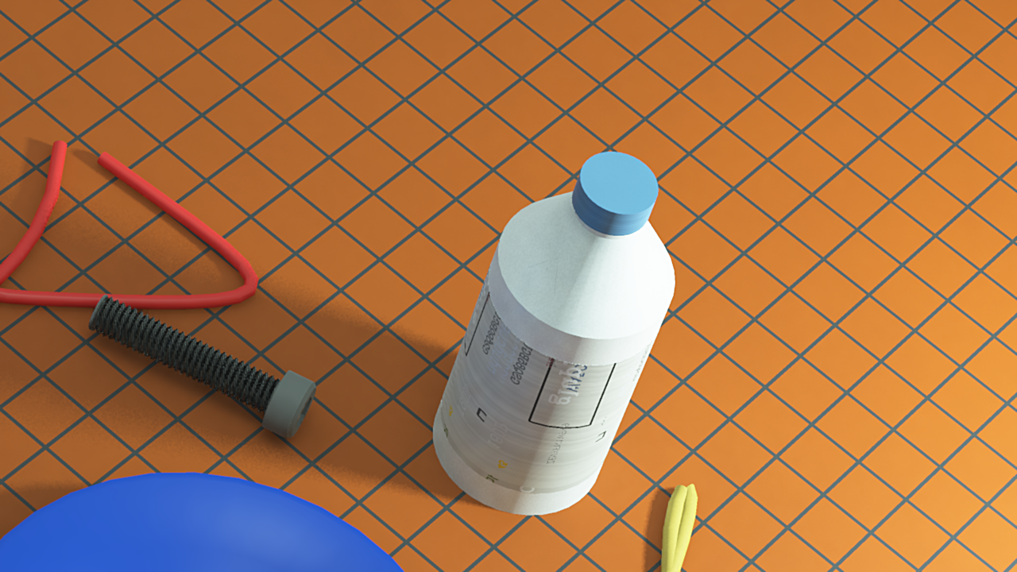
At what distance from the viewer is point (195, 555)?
1666 mm

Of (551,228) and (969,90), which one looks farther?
(969,90)

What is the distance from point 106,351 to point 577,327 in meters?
0.207

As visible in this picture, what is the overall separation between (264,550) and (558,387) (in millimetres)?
129

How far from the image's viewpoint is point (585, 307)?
163.4cm

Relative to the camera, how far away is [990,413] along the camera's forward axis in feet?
5.953

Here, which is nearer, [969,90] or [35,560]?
[35,560]

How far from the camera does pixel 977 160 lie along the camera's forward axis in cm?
190.3

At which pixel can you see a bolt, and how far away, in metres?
[208,365], 1.714 metres

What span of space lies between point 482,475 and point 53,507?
0.571ft

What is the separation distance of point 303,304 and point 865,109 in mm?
290

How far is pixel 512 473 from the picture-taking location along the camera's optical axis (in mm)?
1706

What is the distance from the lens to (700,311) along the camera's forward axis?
1.813 metres

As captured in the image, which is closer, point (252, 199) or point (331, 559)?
point (331, 559)

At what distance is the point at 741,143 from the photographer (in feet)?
6.158

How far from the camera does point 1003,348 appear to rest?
183.9cm

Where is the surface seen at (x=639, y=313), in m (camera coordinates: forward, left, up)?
(1.643, -0.050, -0.010)

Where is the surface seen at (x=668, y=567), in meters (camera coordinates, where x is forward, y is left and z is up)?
(1.718, -0.063, -0.111)
